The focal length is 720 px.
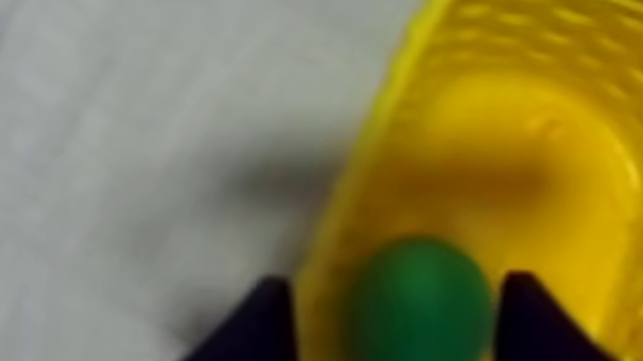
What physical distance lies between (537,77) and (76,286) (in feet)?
0.804

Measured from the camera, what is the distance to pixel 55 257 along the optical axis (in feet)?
1.061

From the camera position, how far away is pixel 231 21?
0.339 m

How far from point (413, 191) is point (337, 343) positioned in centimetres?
9.0

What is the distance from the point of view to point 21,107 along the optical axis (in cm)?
33.0

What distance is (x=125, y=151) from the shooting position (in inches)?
13.01

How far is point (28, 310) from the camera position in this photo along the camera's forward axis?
0.320 meters

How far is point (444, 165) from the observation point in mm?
338

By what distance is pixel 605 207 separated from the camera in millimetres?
340

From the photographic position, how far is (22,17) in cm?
33.4

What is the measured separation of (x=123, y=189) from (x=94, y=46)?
0.072 metres

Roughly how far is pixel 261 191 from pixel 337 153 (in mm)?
40

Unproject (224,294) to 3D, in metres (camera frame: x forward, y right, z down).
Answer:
(0.326, -0.045, 0.053)

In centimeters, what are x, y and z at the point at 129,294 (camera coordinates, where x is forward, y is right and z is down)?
(32.4, -9.1, 5.3)
